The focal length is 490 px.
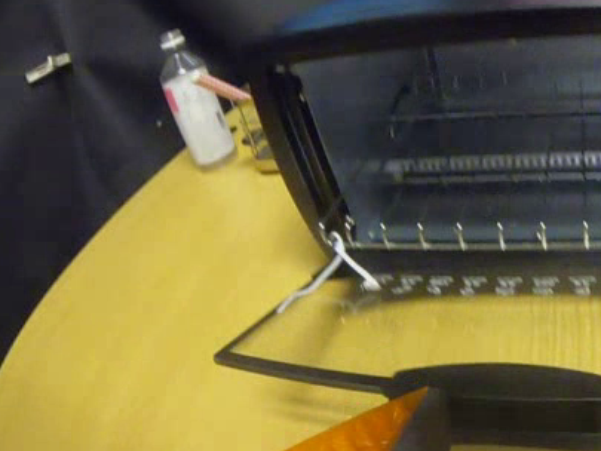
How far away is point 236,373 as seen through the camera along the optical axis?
323 mm

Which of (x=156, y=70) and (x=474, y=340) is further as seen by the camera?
(x=156, y=70)

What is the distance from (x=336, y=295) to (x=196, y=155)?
0.353 metres

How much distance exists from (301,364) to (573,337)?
0.554 feet

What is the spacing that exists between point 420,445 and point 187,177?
1.900 feet

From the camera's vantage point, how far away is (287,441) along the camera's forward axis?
261 millimetres

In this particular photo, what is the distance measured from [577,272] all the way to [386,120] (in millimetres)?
194

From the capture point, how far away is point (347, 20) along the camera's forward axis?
0.220 meters

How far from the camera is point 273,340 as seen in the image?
1.093 feet

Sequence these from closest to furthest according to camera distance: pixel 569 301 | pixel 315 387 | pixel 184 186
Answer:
pixel 569 301 < pixel 315 387 < pixel 184 186

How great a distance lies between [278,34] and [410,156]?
0.547ft

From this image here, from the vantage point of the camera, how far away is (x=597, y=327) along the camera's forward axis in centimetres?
22.8

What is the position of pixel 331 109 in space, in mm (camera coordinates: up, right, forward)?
(79, 16, 292)

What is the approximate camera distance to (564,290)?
0.259 meters

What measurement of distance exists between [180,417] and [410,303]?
19.2 centimetres

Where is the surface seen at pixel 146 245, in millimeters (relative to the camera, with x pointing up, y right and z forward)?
(-26, -184, 540)

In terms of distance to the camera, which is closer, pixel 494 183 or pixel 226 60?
pixel 494 183

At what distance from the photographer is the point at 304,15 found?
26.8 cm

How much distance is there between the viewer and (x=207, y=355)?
0.351 metres

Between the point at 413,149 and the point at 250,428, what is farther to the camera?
the point at 413,149

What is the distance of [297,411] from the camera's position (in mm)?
276

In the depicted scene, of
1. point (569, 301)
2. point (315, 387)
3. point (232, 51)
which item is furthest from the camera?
point (232, 51)

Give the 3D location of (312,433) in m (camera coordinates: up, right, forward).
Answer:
(-0.132, -0.006, 0.259)
